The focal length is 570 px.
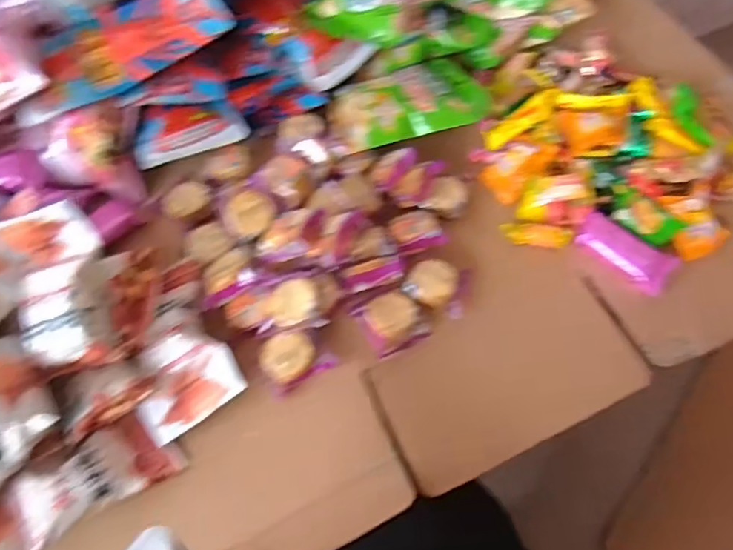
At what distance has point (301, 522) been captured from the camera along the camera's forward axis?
1.578 ft

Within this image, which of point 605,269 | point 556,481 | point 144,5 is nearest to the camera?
point 605,269

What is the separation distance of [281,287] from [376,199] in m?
0.128

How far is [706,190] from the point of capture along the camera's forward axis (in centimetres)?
51.4

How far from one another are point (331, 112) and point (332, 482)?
0.360 metres

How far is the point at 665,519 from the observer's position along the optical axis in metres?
0.878

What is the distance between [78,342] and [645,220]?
488mm

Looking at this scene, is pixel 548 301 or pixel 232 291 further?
pixel 548 301

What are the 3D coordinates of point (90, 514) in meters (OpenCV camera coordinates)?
(-0.198, 0.172, 0.423)

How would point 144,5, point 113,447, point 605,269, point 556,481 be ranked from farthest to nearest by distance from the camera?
point 556,481 → point 144,5 → point 605,269 → point 113,447

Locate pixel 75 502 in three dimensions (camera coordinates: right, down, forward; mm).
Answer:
(-204, 160, 414)

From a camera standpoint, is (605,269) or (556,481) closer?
(605,269)

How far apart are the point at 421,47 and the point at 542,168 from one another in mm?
195

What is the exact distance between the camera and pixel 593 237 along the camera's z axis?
20.33 inches

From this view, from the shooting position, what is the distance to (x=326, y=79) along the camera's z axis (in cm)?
58.5

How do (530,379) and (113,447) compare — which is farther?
(530,379)

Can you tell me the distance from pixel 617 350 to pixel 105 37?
1.828 feet

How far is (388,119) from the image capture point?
548 mm

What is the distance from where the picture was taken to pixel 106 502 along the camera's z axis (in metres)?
0.427

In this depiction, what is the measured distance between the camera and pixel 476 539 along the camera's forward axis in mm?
517

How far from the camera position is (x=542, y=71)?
0.616 m

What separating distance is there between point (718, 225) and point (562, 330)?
0.177m

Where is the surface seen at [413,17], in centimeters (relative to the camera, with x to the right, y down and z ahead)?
(4.9, -26.3, 57.6)
